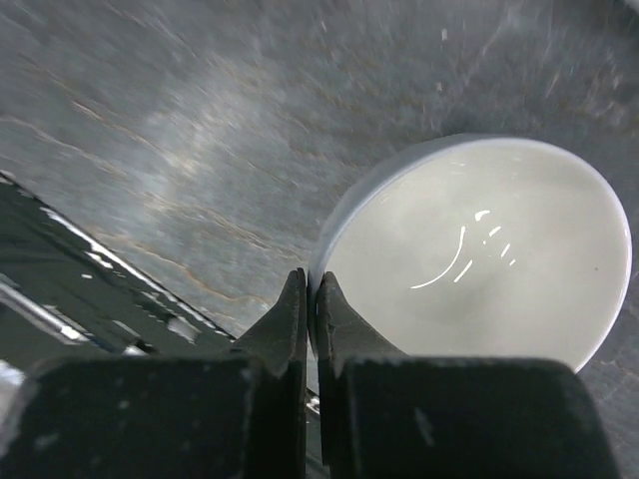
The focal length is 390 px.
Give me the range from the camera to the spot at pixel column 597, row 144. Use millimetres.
218 mm.
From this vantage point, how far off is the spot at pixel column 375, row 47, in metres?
0.207 m.
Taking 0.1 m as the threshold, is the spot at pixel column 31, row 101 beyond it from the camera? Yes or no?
Yes.
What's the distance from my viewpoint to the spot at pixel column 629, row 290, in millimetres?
240 mm.
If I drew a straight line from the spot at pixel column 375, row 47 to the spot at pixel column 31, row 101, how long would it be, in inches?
7.7 in.
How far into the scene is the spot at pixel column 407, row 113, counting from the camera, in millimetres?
216 mm.
